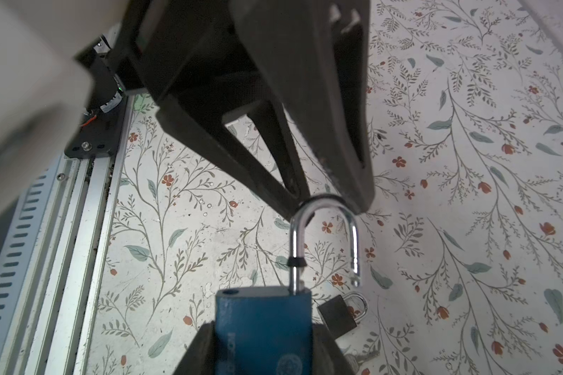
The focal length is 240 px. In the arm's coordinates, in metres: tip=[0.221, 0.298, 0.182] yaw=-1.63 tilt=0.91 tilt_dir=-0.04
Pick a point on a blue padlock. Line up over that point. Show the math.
Blue padlock: pixel (263, 349)
Spot straight below the gripper: (265, 328)
Error right in the picture: about 0.000 m
Error up in the picture: about -0.003 m
Picture right, in the arm's axes = (cos(yaw), sin(yaw)) = (cos(-1.63), sin(-1.63)) = (-0.059, -0.998)
Picture up, in the arm's axes = (-sin(yaw), cos(yaw)) = (0.998, -0.059)
Move = error right * picture right + error up * picture up = 0.000 * (-0.059, -0.998) + (-0.003) * (0.998, -0.059) = (-0.003, 0.000) m
New position = tip + move = (0.221, 0.298) + (-0.003, 0.000) = (0.218, 0.298) m
Distance to move = sqrt((-0.003)^2 + 0.000^2) = 0.003 m
Lined up before the move (within 0.02 m)? 0.003 < 0.02, so yes
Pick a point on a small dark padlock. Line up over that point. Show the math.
Small dark padlock: pixel (338, 315)
Spot straight below the gripper: (265, 328)
Error right in the picture: about 0.075 m
Error up in the picture: about 0.010 m
Picture right, in the arm's axes = (cos(yaw), sin(yaw)) = (cos(-1.63), sin(-1.63)) = (-0.059, -0.998)
Picture up, in the arm's axes = (-sin(yaw), cos(yaw)) = (0.998, -0.059)
Move = error right * picture right + error up * picture up = 0.075 * (-0.059, -0.998) + 0.010 * (0.998, -0.059) = (0.006, -0.075) m
New position = tip + move = (0.221, 0.298) + (0.006, -0.075) = (0.227, 0.223) m
Distance to move = sqrt(0.006^2 + (-0.075)^2) = 0.075 m
Lined up before the move (within 0.02 m)? 0.075 >= 0.02, so no
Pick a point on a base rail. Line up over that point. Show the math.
Base rail: pixel (74, 224)
Spot straight below the gripper: (265, 328)
Error right in the picture: about -0.240 m
Error up in the picture: about 0.112 m
Picture right, in the arm's axes = (cos(yaw), sin(yaw)) = (cos(-1.63), sin(-1.63)) = (-0.059, -0.998)
Picture up, in the arm's axes = (-sin(yaw), cos(yaw)) = (0.998, -0.059)
Move = error right * picture right + error up * picture up = -0.240 * (-0.059, -0.998) + 0.112 * (0.998, -0.059) = (0.126, 0.233) m
New position = tip + move = (0.221, 0.298) + (0.126, 0.233) = (0.347, 0.531) m
Distance to move = sqrt(0.126^2 + 0.233^2) = 0.265 m
Lined up before the move (within 0.02 m)? 0.265 >= 0.02, so no
